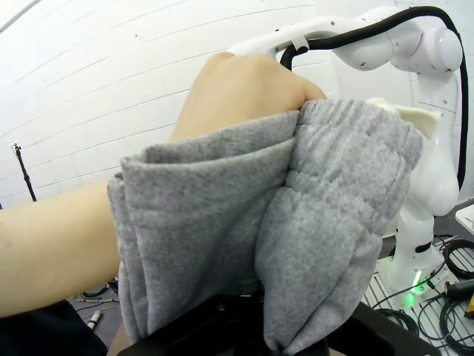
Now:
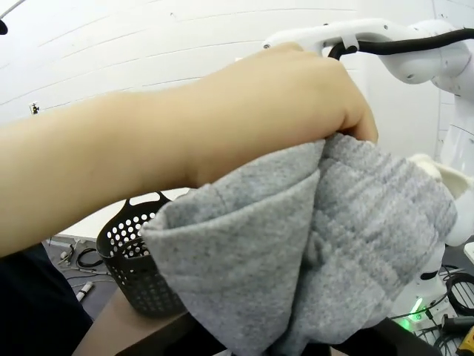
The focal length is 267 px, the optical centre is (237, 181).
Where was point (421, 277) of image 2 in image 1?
[416, 251]
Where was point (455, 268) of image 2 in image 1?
[450, 237]
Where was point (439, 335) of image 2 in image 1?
[445, 303]
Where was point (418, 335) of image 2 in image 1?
[424, 307]
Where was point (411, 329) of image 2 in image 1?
[416, 302]
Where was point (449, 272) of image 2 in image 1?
[444, 241]
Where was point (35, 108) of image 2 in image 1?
[17, 148]
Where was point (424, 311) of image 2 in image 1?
[425, 283]
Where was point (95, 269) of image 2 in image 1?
[101, 298]
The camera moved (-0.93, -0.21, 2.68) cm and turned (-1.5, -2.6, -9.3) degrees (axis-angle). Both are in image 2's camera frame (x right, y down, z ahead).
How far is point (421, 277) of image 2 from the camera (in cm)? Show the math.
Same point in image 1: (416, 251)
Lens distortion: too large to triangulate
Estimated depth ≈ 55.2 cm
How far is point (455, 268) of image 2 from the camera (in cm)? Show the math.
Same point in image 1: (450, 237)
Lens distortion: too large to triangulate
Estimated depth ≈ 72.6 cm
